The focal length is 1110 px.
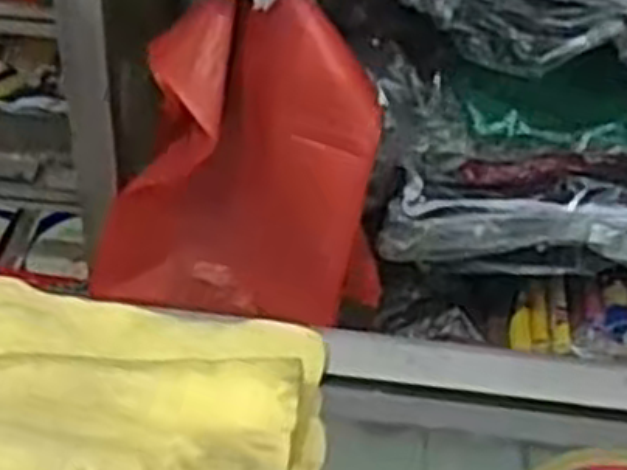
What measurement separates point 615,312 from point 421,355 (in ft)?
3.345

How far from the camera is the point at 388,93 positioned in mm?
1196

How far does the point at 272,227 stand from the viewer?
1.189 m

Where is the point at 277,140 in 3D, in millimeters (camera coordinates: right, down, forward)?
(-37, -96, 1146)

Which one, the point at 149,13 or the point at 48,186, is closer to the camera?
the point at 149,13

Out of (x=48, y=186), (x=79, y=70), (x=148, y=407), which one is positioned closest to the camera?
(x=148, y=407)

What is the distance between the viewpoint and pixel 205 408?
403 mm

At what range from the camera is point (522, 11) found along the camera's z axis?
1057 mm

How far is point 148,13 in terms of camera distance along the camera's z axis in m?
1.323

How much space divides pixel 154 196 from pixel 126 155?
0.148 metres

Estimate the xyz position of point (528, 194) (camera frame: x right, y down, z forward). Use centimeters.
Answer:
(23.8, -4.4, 123.1)

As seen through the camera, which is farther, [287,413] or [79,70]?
[79,70]

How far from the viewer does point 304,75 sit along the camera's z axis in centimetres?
109.4

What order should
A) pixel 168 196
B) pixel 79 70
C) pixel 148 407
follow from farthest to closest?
1. pixel 168 196
2. pixel 79 70
3. pixel 148 407

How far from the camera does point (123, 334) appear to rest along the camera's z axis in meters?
0.469

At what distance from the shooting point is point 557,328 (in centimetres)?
145.1

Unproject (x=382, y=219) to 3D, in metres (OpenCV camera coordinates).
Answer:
(0.076, -0.016, 1.216)

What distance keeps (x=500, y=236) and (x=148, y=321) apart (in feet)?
2.691

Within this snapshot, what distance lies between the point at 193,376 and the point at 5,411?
0.070 meters

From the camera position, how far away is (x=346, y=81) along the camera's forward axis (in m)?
1.083

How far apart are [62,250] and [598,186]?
718 mm

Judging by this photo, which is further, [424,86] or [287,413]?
[424,86]

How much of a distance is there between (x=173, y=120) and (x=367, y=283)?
0.292 m
